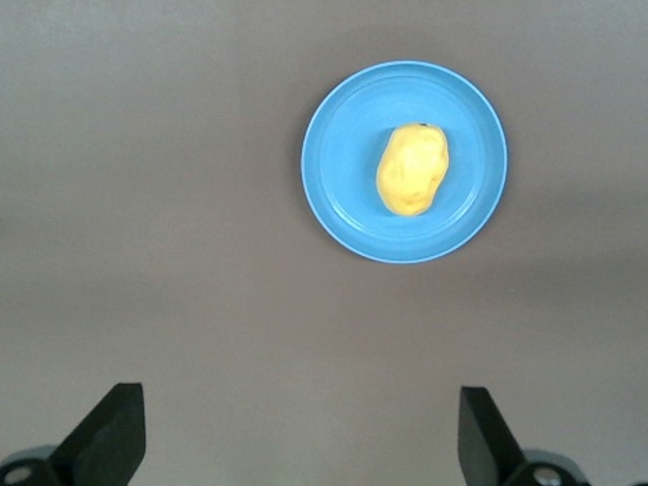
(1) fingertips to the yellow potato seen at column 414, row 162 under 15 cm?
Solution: nope
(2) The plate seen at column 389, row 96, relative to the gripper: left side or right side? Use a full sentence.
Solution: Relative to the gripper, the plate seen at column 389, row 96 is on the right.
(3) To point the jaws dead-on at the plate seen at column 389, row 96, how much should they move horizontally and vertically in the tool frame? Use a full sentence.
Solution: The alignment correction needed for the plate seen at column 389, row 96 in the gripper's own frame is 6.0 cm right and 12.1 cm up.
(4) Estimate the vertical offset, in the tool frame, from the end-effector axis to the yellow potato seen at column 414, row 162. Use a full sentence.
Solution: The gripper's vertical error to the yellow potato seen at column 414, row 162, expressed in its own frame, is 5.8 cm up.
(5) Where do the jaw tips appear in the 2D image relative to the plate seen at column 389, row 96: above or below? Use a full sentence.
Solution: The jaw tips appear below the plate seen at column 389, row 96 in the 2D image.
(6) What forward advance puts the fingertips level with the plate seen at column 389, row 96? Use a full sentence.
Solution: The approach-axis offset between the TCP and the plate seen at column 389, row 96 is 37.1 cm.
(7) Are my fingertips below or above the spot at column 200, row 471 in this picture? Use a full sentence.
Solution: The fingertips appear above the spot at column 200, row 471 in the picture.
